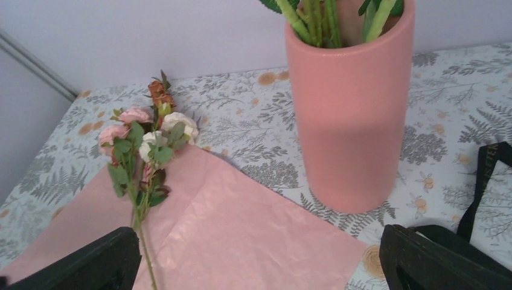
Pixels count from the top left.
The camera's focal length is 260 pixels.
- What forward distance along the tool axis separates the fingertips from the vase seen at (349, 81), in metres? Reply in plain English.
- Depth-wise, along the approach, the vase seen at (349, 81) lies in front of the fingers by 0.110 m.
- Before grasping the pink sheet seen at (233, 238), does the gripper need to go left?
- yes
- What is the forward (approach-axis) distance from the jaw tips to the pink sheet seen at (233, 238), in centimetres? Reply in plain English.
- The approach depth from the fingertips to the pink sheet seen at (233, 238) is about 23.1 cm.
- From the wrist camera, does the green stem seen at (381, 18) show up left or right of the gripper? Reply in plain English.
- The lateral correction needed for the green stem seen at (381, 18) is to the right.
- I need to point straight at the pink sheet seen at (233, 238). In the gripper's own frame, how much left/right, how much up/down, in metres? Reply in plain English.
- The in-plane displacement from the gripper axis to the pink sheet seen at (233, 238) amounts to 0.044 m to the left and 0.229 m down.
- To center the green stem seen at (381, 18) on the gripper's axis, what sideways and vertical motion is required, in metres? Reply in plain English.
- The sideways and vertical offset from the gripper's axis to the green stem seen at (381, 18) is 0.068 m to the right and 0.075 m up.
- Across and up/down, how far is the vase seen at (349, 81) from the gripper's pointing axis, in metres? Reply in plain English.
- Aligning the claw with the vase seen at (349, 81) in the tool frame takes 0.059 m to the right and 0.036 m up.
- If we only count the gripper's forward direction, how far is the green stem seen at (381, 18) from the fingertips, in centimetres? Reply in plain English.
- The gripper's remaining advance to be level with the green stem seen at (381, 18) is 9.8 cm.
